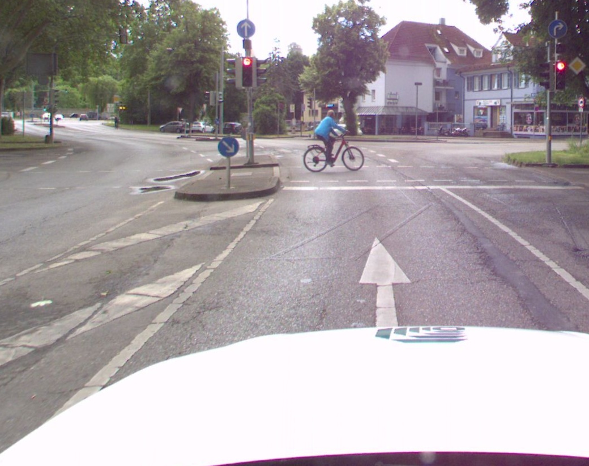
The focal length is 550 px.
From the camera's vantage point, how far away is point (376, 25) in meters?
39.6

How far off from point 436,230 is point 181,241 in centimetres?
330

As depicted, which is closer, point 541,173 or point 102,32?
point 541,173

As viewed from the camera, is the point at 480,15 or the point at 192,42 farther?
the point at 192,42

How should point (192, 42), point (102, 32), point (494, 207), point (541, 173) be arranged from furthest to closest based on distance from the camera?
1. point (192, 42)
2. point (102, 32)
3. point (541, 173)
4. point (494, 207)

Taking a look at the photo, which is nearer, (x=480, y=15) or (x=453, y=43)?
(x=480, y=15)

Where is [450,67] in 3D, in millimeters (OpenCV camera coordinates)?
(18990, -19590, 63220)

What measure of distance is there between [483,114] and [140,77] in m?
48.2

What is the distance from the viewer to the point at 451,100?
2529 inches

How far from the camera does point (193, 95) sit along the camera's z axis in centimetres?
8045

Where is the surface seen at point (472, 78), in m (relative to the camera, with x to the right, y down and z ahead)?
(19.43, -16.33, 56.37)

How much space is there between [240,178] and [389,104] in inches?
2018

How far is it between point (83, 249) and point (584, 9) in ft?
64.9

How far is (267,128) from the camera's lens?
50.8 metres

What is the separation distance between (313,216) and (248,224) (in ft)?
3.54

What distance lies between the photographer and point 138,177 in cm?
1628

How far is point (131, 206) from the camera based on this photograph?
10934 millimetres

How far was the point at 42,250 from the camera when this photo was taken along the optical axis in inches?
299

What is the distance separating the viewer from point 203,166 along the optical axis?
19.6 m

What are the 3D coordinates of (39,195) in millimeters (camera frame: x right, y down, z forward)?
(-5162, -886, 13029)

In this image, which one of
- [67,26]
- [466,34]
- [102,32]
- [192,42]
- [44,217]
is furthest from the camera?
[192,42]

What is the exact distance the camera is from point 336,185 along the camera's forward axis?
494 inches

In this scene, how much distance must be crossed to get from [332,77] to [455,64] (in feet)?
82.3
